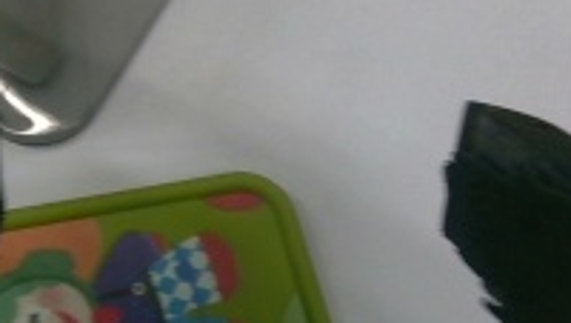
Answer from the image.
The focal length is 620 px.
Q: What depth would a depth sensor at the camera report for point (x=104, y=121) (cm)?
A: Maybe 19.2 cm.
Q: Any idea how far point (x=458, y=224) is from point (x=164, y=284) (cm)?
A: My estimate is 9.1 cm.
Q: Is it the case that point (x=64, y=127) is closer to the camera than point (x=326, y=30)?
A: Yes.
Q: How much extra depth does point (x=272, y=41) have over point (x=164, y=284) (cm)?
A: Approximately 5.5 cm.
